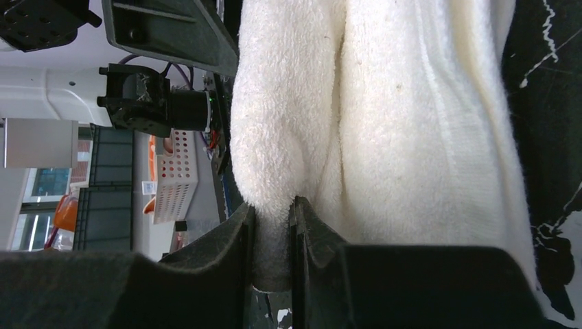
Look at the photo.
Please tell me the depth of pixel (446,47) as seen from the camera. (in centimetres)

around 10.2 cm

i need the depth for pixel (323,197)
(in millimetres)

around 154 mm

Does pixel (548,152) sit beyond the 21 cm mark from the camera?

no

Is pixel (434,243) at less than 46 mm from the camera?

no

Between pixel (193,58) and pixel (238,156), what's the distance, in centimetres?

around 6.8 cm

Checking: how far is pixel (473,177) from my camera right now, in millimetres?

around 98 mm

